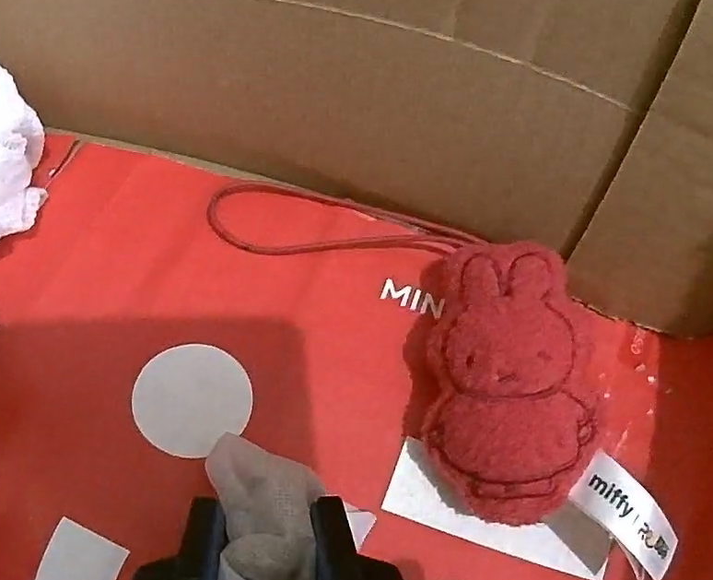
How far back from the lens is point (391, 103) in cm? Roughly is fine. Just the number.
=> 14
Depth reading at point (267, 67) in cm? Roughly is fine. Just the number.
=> 15
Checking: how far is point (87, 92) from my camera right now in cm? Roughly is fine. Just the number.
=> 17
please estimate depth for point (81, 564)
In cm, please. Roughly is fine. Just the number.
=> 11
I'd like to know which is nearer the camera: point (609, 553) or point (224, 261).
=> point (609, 553)
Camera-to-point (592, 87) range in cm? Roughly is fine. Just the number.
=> 12
